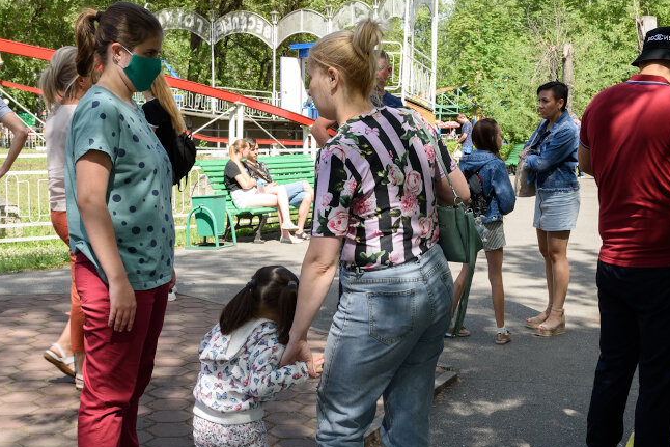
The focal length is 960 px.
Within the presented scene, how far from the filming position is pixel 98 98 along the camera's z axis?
3520 mm

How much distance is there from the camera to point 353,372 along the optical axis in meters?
3.20

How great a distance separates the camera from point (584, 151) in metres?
4.34

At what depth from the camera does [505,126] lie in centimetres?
3097

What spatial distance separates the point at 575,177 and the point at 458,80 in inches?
1587

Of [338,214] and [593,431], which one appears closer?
[338,214]

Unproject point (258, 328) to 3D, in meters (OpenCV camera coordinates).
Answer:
(-0.27, 0.38, 3.45)

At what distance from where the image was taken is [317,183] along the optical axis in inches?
124

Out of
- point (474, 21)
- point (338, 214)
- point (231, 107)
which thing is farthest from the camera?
point (474, 21)

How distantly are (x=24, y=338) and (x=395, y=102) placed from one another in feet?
10.3

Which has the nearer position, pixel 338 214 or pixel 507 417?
pixel 338 214

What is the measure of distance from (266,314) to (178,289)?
576cm

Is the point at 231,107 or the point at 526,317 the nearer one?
the point at 526,317

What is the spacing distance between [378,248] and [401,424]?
69cm

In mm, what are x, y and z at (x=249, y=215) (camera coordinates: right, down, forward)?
(-1138, -103, 13115)

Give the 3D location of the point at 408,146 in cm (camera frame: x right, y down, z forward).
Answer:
(24, -25, 320)

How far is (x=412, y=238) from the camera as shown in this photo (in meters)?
3.19

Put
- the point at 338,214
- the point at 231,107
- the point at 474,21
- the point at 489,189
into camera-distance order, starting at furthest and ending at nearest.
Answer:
the point at 474,21, the point at 231,107, the point at 489,189, the point at 338,214

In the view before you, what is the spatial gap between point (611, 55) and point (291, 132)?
1235 centimetres

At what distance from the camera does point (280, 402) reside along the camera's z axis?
18.4 ft

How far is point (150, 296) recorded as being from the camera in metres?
3.76

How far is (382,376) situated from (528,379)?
3.26 metres

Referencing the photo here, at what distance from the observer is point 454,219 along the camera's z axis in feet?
11.3
